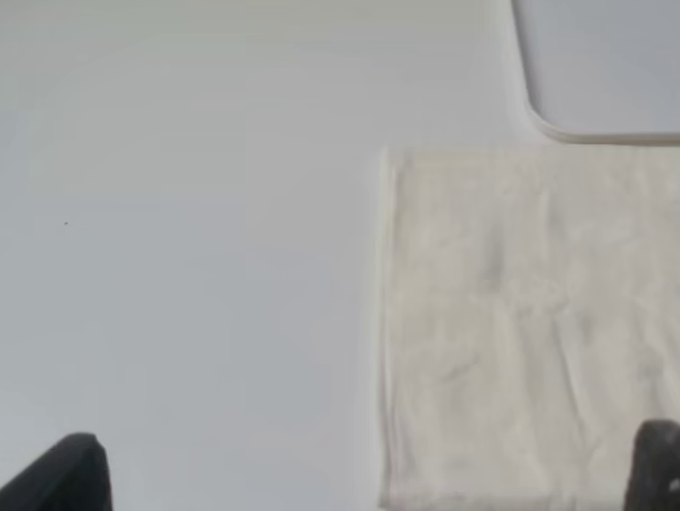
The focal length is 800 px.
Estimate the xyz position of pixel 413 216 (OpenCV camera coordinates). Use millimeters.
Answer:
(42, -22, 461)

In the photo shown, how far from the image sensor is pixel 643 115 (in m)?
0.518

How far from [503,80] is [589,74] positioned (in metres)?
0.057

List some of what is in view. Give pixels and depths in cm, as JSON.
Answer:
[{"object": "cream towel", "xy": [556, 339], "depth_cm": 40.4}]

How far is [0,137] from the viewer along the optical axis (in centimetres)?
52.2

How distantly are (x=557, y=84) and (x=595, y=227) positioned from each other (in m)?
0.128

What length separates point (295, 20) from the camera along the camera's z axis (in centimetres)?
59.8

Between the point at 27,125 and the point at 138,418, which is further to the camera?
the point at 27,125

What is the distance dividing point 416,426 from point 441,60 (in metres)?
0.288

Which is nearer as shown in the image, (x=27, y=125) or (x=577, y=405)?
(x=577, y=405)

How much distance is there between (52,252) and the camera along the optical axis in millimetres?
455

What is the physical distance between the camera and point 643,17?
57.9 centimetres

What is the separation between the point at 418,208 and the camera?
465 millimetres

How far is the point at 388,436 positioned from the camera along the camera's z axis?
0.372 m

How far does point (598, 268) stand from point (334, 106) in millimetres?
203

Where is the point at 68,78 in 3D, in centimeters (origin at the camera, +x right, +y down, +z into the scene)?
(-18.8, -12.2, 55.9)

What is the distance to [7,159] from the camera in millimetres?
507
